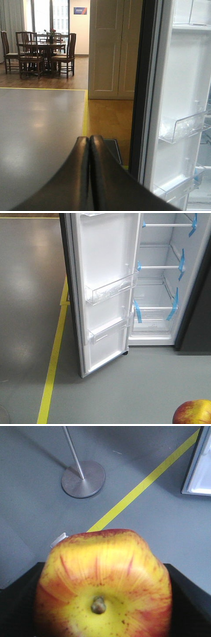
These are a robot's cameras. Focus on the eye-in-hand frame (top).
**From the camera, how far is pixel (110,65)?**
Maybe 3581 millimetres.

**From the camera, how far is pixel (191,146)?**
Maybe 993 millimetres.

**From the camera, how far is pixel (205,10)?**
Maybe 770 millimetres.

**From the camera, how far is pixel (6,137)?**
Maybe 2221 millimetres.

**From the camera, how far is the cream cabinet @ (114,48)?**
Maybe 3488 millimetres.

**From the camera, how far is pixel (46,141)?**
Maybe 2166 millimetres.

